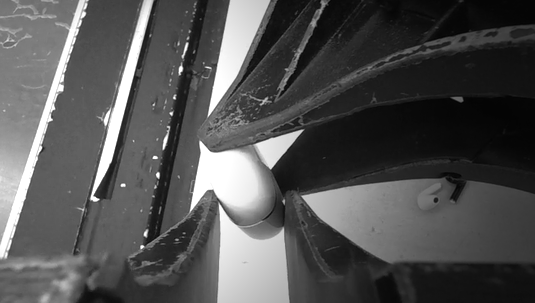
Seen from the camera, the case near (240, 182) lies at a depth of 12.9 cm.
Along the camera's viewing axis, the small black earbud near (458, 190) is 32.7 cm out.
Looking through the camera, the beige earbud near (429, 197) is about 31.6 cm away.
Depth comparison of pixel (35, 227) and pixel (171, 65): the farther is pixel (171, 65).
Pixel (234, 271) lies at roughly 30.5 cm from the camera.
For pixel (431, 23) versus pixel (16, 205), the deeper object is pixel (16, 205).
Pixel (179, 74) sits 35.7 cm from the camera.
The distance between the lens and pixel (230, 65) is 36.3 cm.
